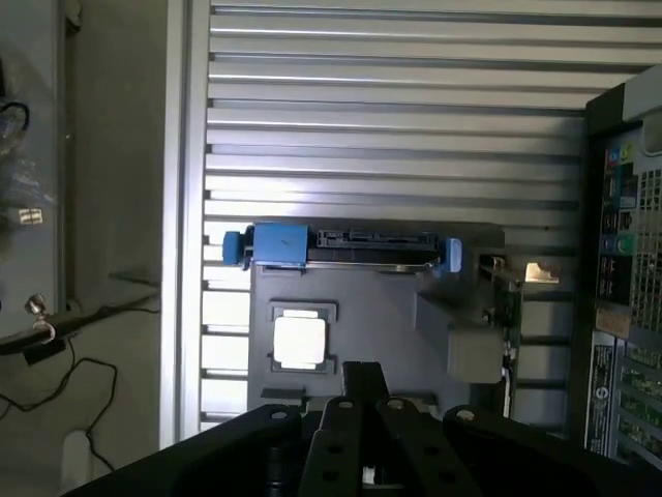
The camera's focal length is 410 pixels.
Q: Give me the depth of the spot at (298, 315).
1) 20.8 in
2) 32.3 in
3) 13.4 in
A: 3)
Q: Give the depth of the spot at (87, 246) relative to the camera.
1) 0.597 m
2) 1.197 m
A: 2)
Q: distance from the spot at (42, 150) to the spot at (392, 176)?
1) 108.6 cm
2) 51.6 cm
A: 1)
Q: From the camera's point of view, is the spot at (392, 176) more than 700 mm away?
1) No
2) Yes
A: 1)
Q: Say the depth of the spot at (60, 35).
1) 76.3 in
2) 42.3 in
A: 2)
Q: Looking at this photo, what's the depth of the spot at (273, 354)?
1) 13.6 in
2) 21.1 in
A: 1)
